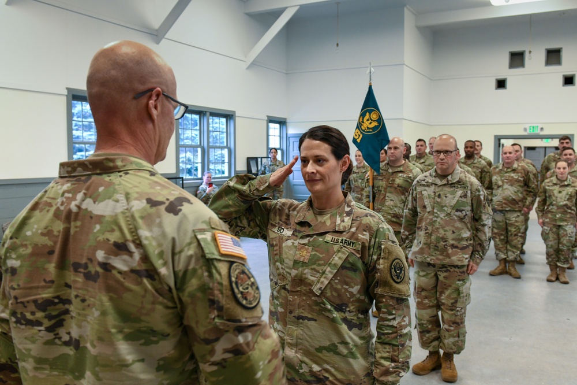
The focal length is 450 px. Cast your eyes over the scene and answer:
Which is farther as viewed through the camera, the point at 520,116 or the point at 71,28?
the point at 520,116

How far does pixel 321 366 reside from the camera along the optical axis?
1.68 metres

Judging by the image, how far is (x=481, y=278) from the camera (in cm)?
597

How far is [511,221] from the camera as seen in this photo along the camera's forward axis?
252 inches

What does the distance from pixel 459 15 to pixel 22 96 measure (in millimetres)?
9906

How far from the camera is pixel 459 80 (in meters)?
12.5

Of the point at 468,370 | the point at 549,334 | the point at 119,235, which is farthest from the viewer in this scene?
the point at 549,334

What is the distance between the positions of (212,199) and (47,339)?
1.01 metres

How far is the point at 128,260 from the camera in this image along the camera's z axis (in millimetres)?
864

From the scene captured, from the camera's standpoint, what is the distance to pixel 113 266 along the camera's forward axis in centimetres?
87

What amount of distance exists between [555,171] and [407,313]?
556cm

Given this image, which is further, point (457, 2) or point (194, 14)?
point (457, 2)

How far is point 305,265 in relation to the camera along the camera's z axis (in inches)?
68.6

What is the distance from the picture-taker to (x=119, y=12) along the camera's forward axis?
298 inches

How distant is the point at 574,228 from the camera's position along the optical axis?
5859 mm

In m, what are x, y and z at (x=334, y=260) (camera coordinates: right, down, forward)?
(0.17, 0.26, 1.71)

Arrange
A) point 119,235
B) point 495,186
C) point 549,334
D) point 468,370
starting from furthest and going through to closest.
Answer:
point 495,186, point 549,334, point 468,370, point 119,235

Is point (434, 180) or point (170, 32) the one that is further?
point (170, 32)

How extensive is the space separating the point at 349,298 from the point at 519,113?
12.0m

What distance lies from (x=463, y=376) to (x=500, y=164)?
4399 millimetres

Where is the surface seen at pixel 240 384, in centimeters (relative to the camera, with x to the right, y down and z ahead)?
(-10, 38, 89)

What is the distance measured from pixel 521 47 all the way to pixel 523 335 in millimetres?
10175

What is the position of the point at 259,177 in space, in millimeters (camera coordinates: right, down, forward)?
(-115, -62, 1804)
